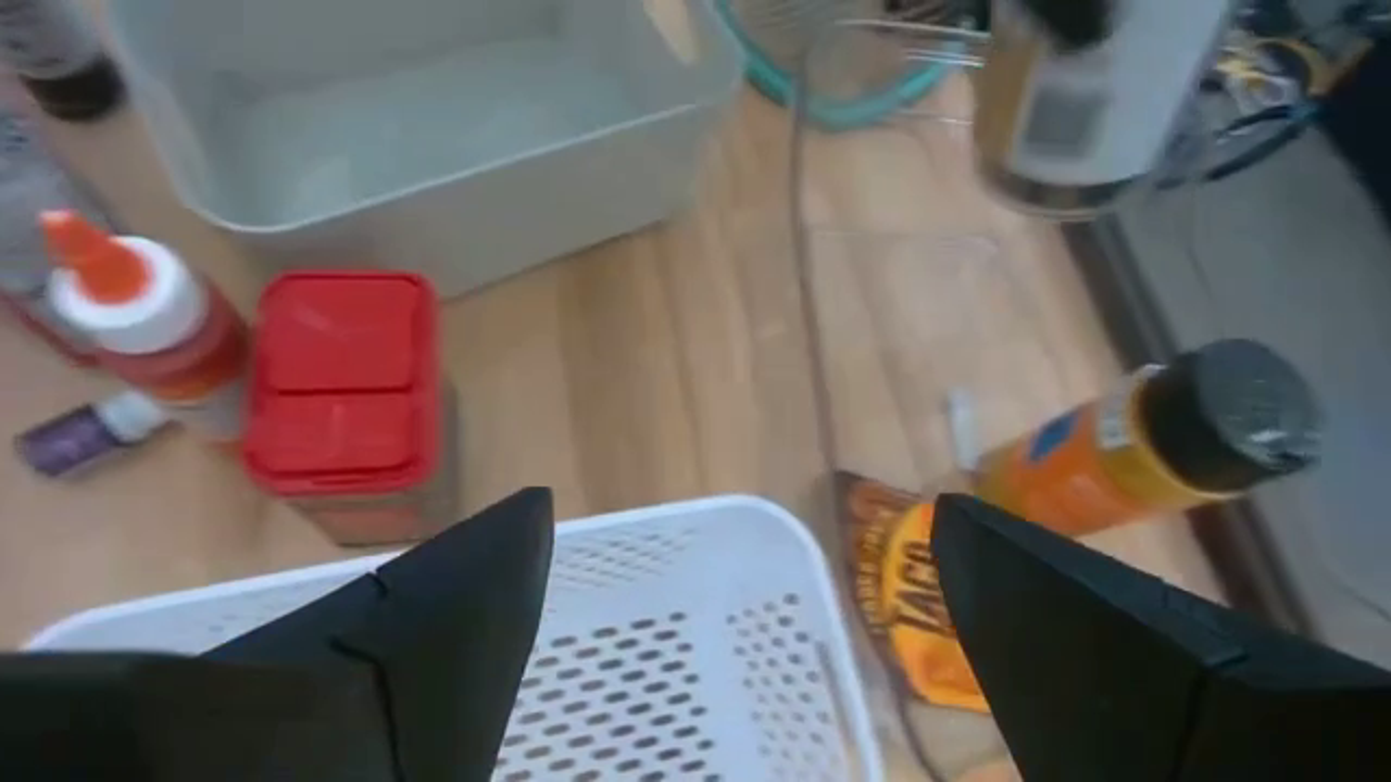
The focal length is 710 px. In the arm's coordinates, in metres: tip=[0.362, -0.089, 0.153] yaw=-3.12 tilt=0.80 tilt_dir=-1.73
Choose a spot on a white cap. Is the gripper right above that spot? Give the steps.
White cap: at (120, 307)
Going straight down, the gripper lands at: (634, 628)
Offset right in the picture: about -0.141 m
Offset up in the picture: about 0.061 m
Picture right, in the arm's axes = (cos(yaw), sin(yaw)) = (cos(-3.12), sin(-3.12)) = (-1.000, -0.022)
Picture up, in the arm's axes = (-sin(yaw), cos(yaw)) = (0.022, -1.000)
Move = offset right * picture right + offset up * picture up = -0.141 * (-1.000, -0.022) + 0.061 * (0.022, -1.000) = (0.142, -0.058) m
Target = tip + move = (0.362, -0.089) + (0.142, -0.058) = (0.504, -0.147) m
Length of the move = sqrt(0.142^2 + (-0.058)^2) = 0.153 m
Lined up (within 0.02 m)? 0.153 >= 0.02, so no
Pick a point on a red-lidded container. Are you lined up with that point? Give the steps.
Red-lidded container: at (337, 402)
Going straight down, the gripper lands at: (634, 628)
Offset right in the picture: about -0.090 m
Offset up in the picture: about 0.046 m
Picture right, in the arm's axes = (cos(yaw), sin(yaw)) = (cos(-3.12), sin(-3.12)) = (-1.000, -0.022)
Picture up, in the arm's axes = (-sin(yaw), cos(yaw)) = (0.022, -1.000)
Move = offset right * picture right + offset up * picture up = -0.090 * (-1.000, -0.022) + 0.046 * (0.022, -1.000) = (0.091, -0.044) m
Target = tip + move = (0.362, -0.089) + (0.091, -0.044) = (0.453, -0.133) m
Length of the move = sqrt(0.091^2 + (-0.044)^2) = 0.101 m
Lined up (within 0.02 m)? 0.101 >= 0.02, so no
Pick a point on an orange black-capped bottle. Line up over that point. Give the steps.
Orange black-capped bottle: at (1153, 444)
Going straight down, the gripper lands at: (634, 628)
Offset right in the picture: about 0.150 m
Offset up in the picture: about 0.050 m
Picture right, in the arm's axes = (cos(yaw), sin(yaw)) = (cos(-3.12), sin(-3.12)) = (-1.000, -0.022)
Picture up, in the arm's axes = (-sin(yaw), cos(yaw)) = (0.022, -1.000)
Move = offset right * picture right + offset up * picture up = 0.150 * (-1.000, -0.022) + 0.050 * (0.022, -1.000) = (-0.149, -0.053) m
Target = tip + move = (0.362, -0.089) + (-0.149, -0.053) = (0.213, -0.142) m
Length of the move = sqrt((-0.149)^2 + (-0.053)^2) = 0.158 m
Lined up before moving (within 0.02 m)? 0.158 >= 0.02, so no
